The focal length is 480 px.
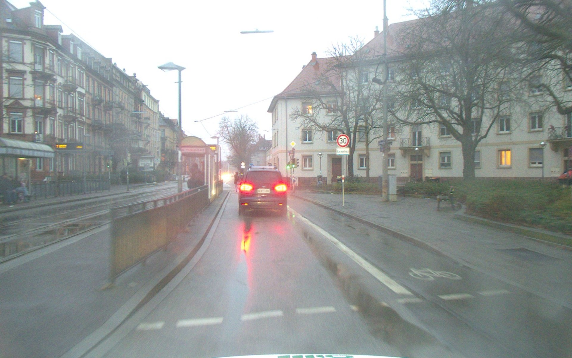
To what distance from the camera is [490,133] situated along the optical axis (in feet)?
151

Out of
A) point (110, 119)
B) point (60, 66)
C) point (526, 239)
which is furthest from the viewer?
point (110, 119)

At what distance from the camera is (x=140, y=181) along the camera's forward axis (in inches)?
3036

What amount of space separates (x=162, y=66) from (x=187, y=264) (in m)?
5.82

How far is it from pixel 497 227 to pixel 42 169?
52188mm

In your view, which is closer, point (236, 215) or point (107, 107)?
point (236, 215)

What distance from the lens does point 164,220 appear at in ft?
28.1

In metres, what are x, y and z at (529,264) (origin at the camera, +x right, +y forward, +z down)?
(4.20, 8.46, 1.48)

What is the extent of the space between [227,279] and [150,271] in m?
1.14

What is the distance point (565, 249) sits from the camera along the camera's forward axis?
9.55 meters

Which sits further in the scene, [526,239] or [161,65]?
[161,65]

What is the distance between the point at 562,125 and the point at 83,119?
56965mm

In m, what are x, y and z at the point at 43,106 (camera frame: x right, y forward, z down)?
(-27.32, 53.20, -7.39)

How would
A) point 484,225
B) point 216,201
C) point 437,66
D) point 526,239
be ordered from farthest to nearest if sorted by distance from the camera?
1. point 216,201
2. point 437,66
3. point 484,225
4. point 526,239

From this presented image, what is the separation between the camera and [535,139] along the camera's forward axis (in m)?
42.4

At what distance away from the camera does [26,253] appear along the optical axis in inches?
362

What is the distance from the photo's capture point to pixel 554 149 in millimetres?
40660

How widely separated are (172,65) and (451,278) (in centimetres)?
823

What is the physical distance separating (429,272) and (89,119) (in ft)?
226

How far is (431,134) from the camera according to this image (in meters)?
50.2

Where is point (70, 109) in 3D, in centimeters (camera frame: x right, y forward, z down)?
(-2788, 6098, -798)

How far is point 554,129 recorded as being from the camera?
4091 cm
